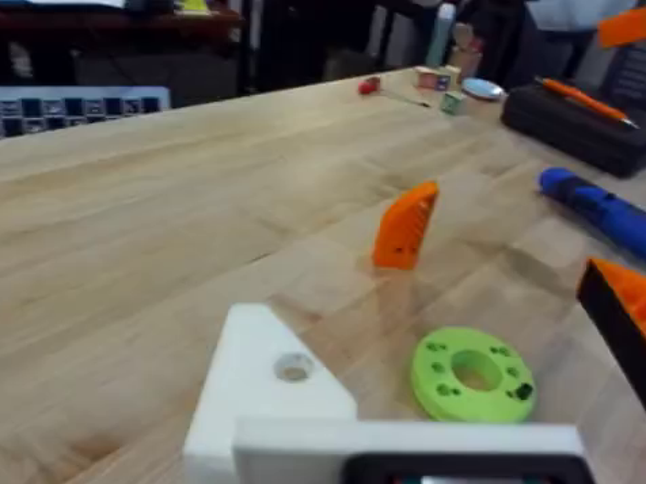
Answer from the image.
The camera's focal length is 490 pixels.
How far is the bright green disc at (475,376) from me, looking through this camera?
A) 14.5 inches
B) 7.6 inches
A
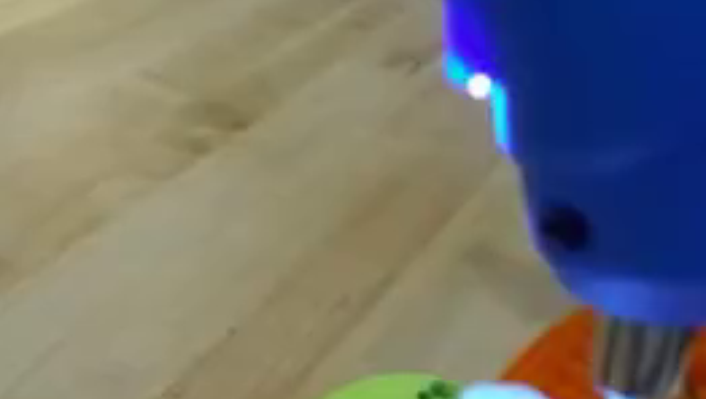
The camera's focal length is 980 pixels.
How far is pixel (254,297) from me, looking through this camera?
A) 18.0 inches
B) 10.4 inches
A
